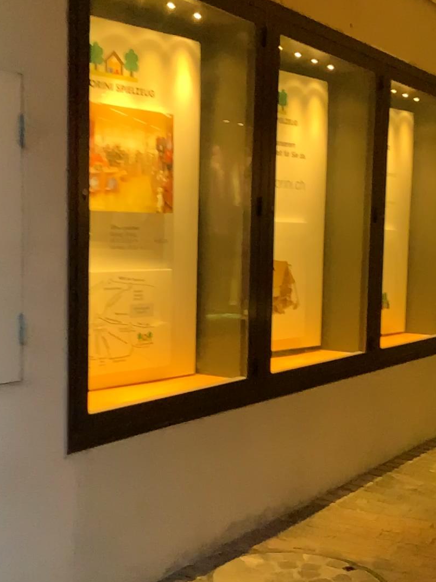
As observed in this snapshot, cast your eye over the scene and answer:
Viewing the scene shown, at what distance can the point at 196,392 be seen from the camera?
11.0 feet

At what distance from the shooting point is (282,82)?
4478 mm

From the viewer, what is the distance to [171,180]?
3599 mm

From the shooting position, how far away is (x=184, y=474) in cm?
328

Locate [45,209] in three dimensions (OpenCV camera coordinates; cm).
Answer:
(-52, -24, 258)

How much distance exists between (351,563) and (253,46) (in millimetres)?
2088

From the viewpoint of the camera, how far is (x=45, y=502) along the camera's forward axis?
8.68ft

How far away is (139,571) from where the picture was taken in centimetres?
307

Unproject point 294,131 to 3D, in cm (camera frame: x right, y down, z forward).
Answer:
(40, -83, 455)

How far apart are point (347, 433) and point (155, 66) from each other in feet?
6.94

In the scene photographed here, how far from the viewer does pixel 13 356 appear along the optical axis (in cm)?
250

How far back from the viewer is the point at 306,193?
4579 millimetres

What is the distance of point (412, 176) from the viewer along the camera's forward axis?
5045mm

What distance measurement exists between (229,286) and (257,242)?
218 millimetres

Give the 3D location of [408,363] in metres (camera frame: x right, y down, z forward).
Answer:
(1.09, 0.42, 5.03)
